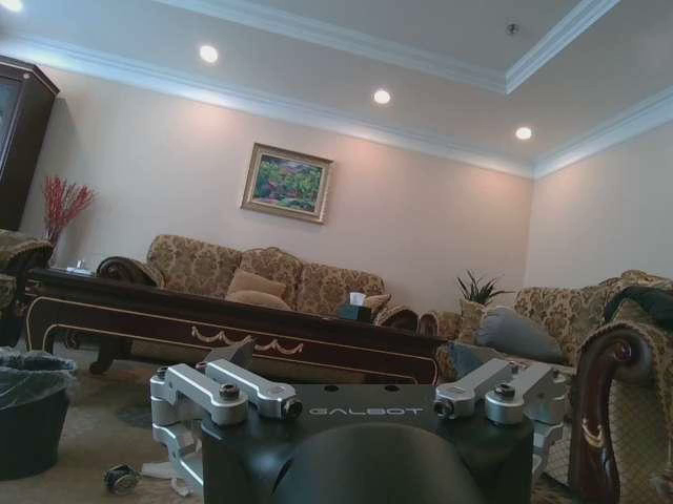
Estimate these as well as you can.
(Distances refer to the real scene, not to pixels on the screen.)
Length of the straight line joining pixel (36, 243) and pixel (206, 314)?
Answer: 122.7 centimeters
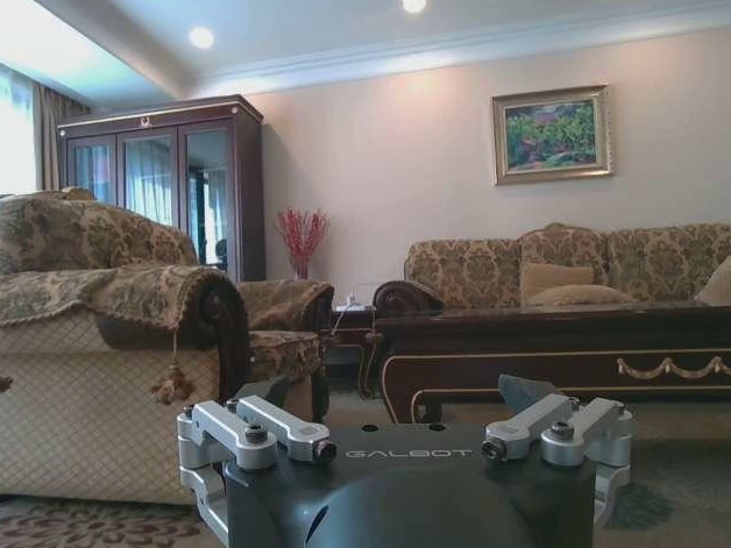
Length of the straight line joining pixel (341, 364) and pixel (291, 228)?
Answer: 105.7 centimeters
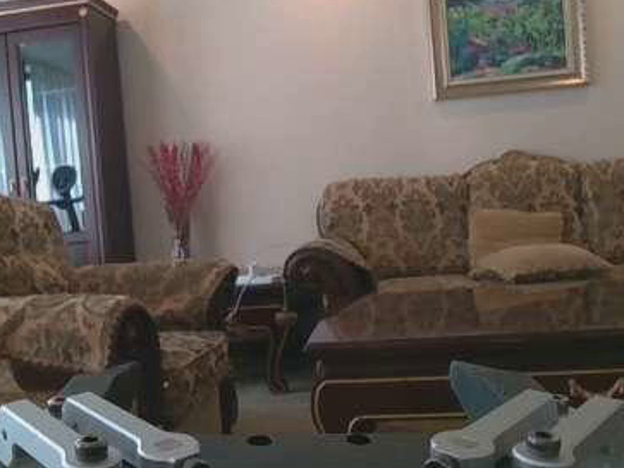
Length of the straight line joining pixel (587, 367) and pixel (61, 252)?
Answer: 176.7 centimeters
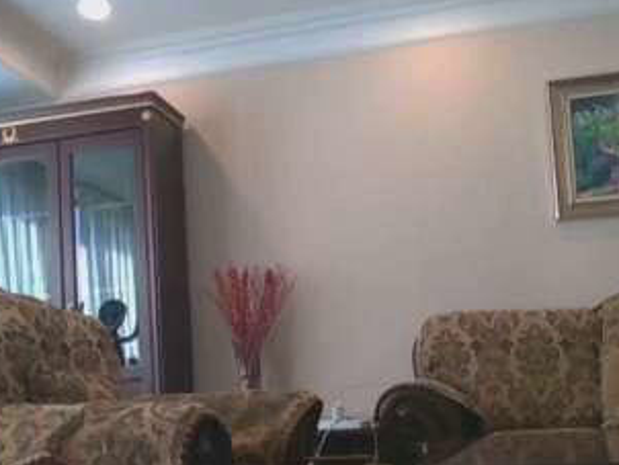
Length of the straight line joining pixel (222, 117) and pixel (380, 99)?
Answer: 79.0 centimeters
